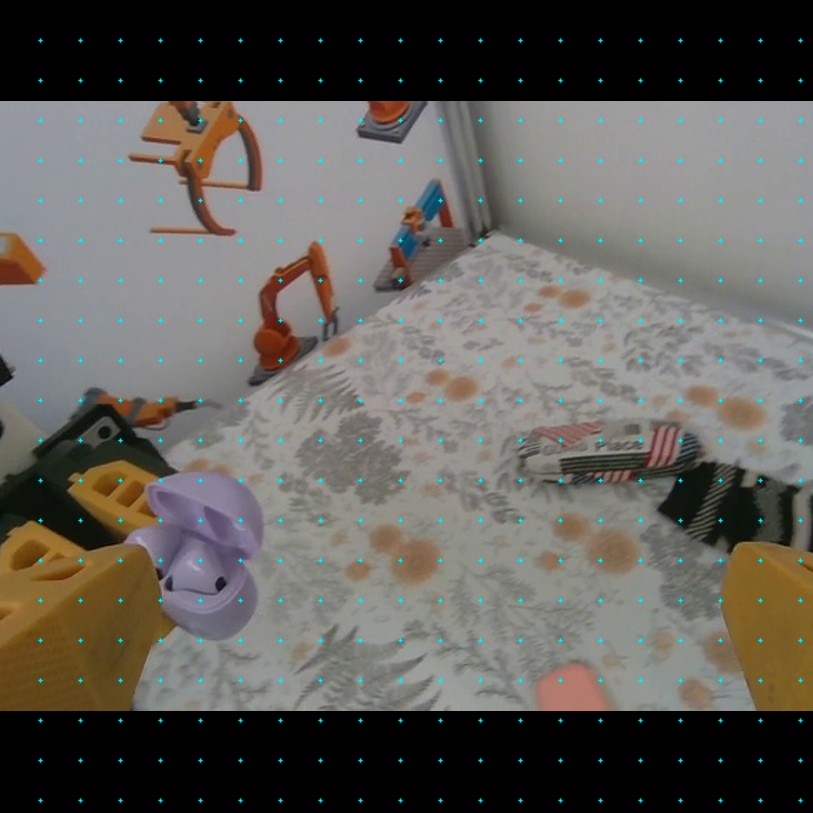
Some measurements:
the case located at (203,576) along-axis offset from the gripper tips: 5 centimetres
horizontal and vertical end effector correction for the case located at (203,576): left: 7 centimetres, then down: 6 centimetres
